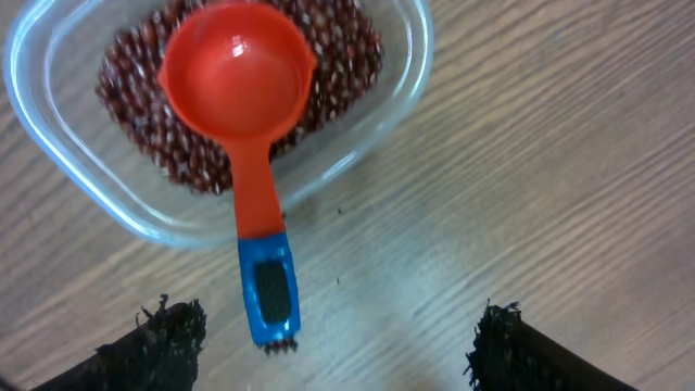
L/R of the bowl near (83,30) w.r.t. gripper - Left
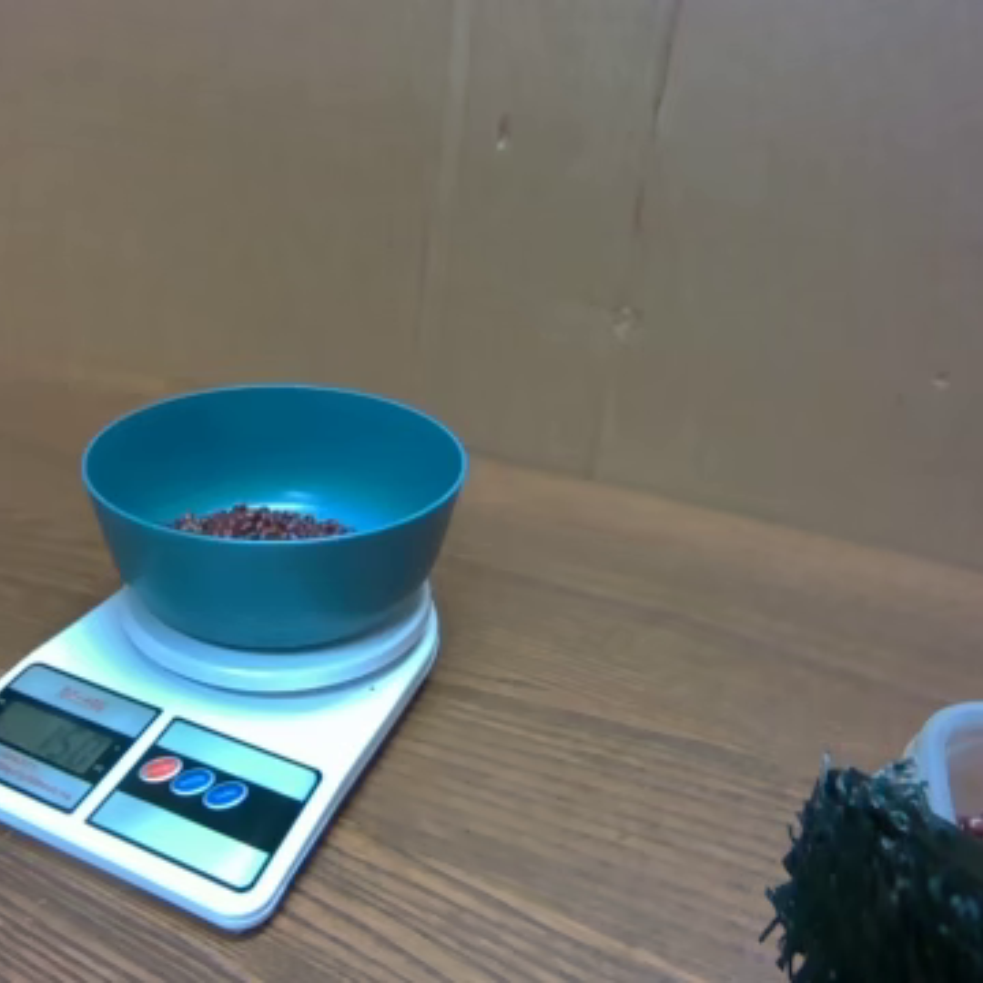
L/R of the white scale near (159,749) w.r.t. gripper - Left
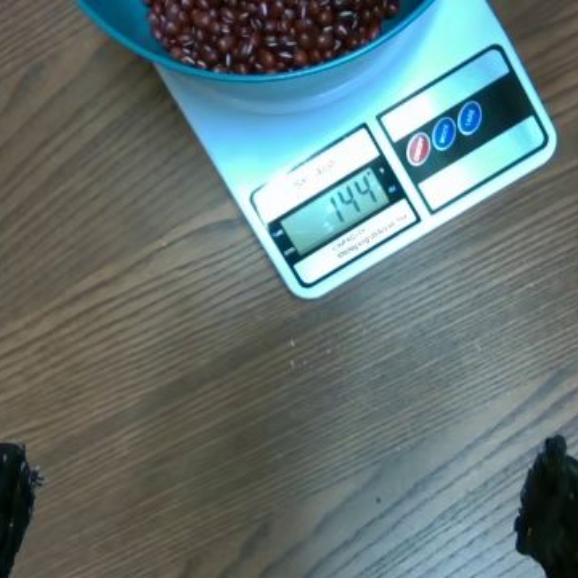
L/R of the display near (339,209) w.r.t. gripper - Right
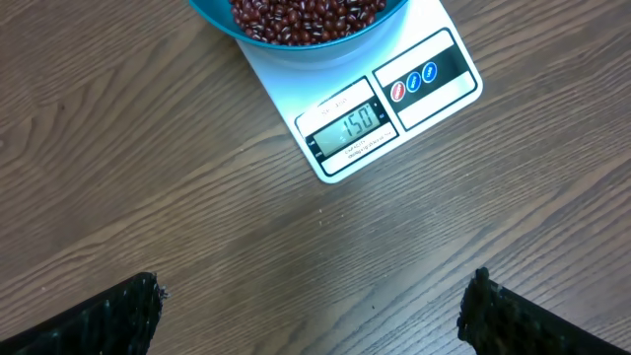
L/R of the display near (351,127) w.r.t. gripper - Right
